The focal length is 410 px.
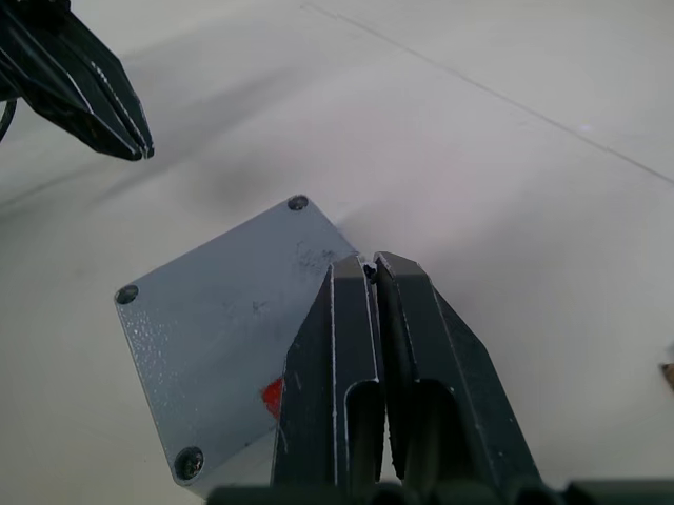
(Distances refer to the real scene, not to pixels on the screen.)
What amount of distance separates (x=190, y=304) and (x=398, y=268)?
7.8 centimetres

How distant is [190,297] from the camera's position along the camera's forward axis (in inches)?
5.20

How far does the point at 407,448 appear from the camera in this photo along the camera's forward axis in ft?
0.216

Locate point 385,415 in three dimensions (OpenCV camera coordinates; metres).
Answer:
(0.007, 0.026, 0.064)

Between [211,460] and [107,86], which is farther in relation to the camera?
[107,86]

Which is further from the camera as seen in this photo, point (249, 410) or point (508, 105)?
point (508, 105)

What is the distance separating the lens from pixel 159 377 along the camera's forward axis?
0.381 ft

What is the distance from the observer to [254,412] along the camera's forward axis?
10.7cm

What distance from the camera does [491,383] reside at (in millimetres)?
62

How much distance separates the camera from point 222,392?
0.111 meters

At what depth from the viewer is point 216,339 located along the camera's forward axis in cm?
12.2

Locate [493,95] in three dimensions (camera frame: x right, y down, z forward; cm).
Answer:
(10.7, -10.7, 28.0)

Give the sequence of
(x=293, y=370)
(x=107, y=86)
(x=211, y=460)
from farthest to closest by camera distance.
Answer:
(x=107, y=86)
(x=211, y=460)
(x=293, y=370)

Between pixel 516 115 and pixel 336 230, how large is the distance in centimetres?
18.2

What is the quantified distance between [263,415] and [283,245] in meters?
0.058

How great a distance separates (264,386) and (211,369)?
0.018 metres

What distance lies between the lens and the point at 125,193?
10.15 inches

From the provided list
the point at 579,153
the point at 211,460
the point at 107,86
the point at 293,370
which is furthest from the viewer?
the point at 579,153

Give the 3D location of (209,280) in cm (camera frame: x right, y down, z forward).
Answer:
(-4.3, 1.0, 13.6)

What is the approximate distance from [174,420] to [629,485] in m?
0.100

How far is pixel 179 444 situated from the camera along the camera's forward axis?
0.105 meters
